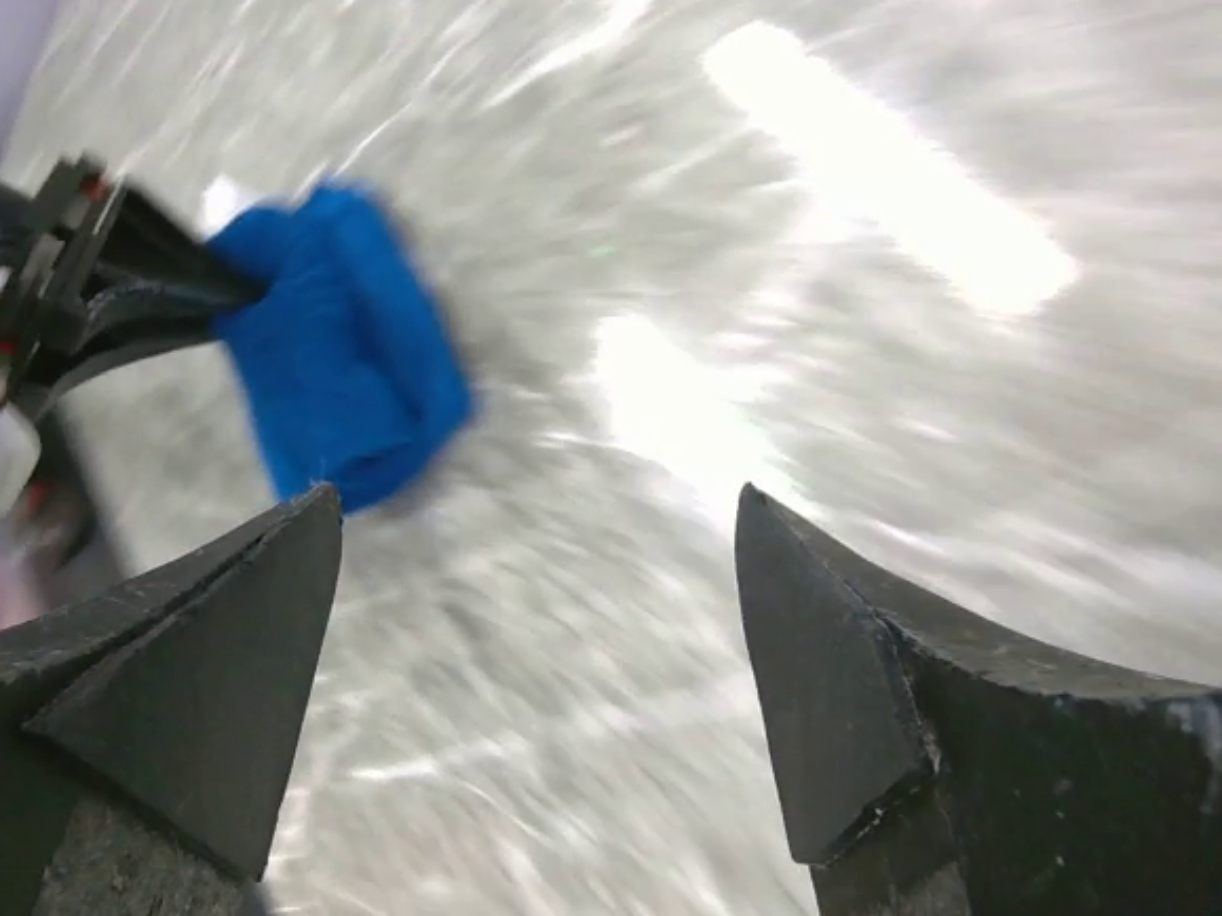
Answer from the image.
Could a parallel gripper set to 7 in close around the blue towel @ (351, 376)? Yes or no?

yes

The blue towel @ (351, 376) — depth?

Roughly 0.36 m.

